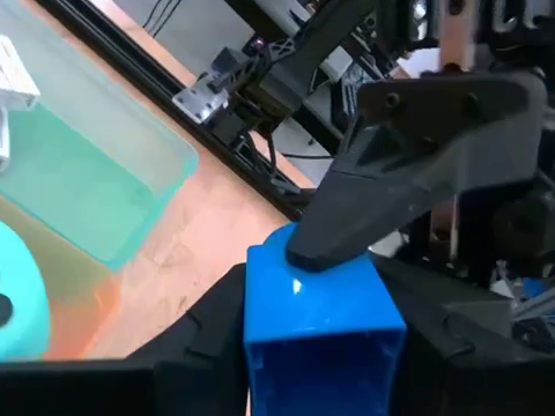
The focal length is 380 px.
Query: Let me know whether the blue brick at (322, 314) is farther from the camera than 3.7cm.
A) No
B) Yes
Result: B) Yes
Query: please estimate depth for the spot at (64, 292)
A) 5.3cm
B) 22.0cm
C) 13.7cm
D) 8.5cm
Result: B) 22.0cm
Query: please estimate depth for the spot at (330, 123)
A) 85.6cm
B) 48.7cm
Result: A) 85.6cm
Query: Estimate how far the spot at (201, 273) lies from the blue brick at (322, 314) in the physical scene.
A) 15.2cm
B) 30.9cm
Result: B) 30.9cm
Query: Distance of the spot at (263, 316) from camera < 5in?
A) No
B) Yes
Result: B) Yes
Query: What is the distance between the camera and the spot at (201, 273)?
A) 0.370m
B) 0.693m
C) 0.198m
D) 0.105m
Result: A) 0.370m
